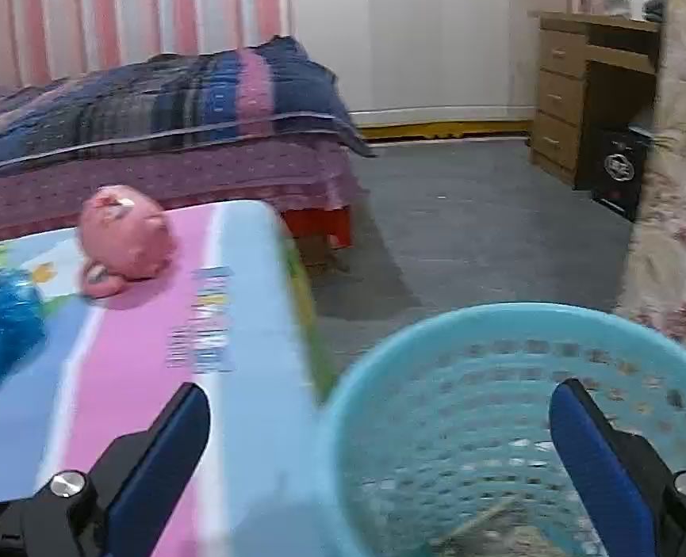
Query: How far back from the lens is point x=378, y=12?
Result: approx. 2.228 metres
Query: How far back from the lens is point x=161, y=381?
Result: approx. 0.305 metres
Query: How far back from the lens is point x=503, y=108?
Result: approx. 2.568 metres
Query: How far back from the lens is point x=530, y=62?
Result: approx. 2.447 metres
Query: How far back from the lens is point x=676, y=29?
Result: approx. 0.469 metres
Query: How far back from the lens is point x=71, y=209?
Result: approx. 1.112 metres
